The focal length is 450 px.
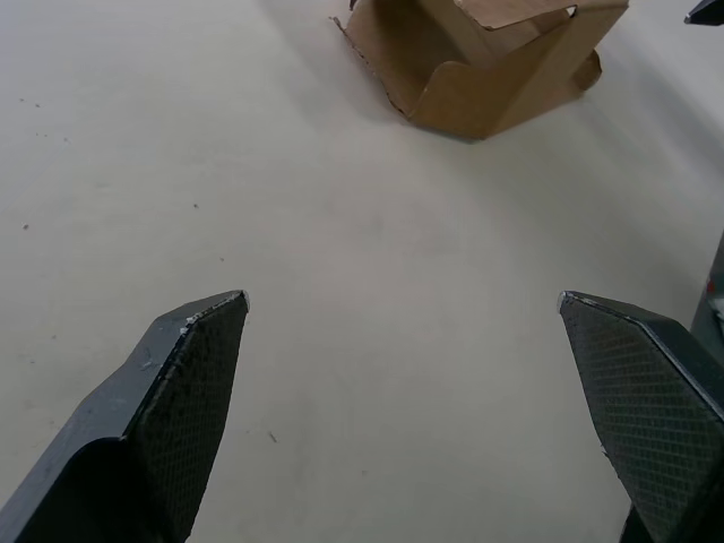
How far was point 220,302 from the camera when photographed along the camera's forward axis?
0.082 metres

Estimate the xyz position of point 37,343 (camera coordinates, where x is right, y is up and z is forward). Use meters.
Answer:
(-0.085, -0.019, 0.116)

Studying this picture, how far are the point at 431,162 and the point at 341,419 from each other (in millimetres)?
128

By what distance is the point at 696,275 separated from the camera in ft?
0.856

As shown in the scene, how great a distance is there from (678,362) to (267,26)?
0.679ft

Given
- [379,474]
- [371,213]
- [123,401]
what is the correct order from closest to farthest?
[123,401]
[379,474]
[371,213]

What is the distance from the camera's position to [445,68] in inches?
7.55

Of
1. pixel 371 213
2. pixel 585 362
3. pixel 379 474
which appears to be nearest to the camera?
pixel 585 362

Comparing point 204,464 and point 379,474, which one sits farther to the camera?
point 379,474

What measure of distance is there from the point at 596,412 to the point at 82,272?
0.134 m

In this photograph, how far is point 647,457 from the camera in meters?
0.067

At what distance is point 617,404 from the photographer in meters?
0.076

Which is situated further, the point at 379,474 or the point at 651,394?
the point at 379,474

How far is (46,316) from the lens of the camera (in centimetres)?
11.9

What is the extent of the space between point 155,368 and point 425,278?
0.124m

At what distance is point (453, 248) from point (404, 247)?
0.024 metres

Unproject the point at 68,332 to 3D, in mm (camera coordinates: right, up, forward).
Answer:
(-79, -17, 120)

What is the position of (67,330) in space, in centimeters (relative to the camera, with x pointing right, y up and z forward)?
(-8.0, -1.6, 12.0)

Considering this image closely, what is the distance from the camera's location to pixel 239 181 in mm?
160

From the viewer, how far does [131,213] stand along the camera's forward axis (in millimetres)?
139

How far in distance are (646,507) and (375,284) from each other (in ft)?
0.351

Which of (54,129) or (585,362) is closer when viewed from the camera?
(585,362)

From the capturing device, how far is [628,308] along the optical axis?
8.1 centimetres
